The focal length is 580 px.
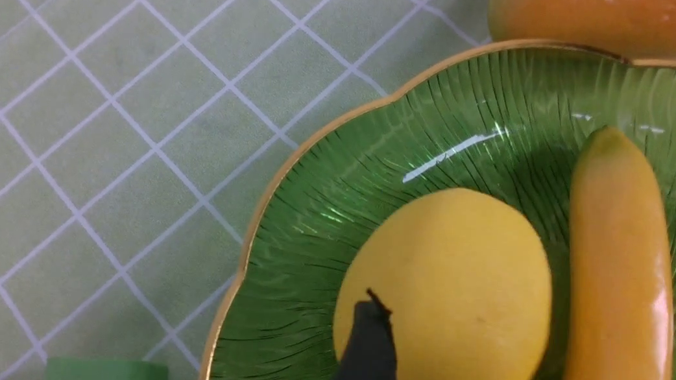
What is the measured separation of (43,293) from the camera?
25.3 cm

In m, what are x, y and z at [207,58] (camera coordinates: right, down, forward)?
(-0.065, -0.065, 0.290)

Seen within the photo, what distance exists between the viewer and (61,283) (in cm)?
25.4

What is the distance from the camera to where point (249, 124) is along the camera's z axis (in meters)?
0.272

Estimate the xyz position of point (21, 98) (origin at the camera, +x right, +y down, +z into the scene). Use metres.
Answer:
(-0.160, -0.046, 0.295)

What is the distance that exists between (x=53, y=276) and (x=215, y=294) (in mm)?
75

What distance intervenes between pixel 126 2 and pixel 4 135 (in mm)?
93

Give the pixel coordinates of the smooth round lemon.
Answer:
[457,292]

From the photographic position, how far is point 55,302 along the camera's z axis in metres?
0.251

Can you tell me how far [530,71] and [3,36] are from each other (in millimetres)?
271

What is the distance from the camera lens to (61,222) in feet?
0.869

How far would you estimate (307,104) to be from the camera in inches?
10.67

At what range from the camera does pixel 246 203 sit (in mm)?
257

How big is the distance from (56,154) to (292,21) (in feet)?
0.431

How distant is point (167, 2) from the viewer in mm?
308
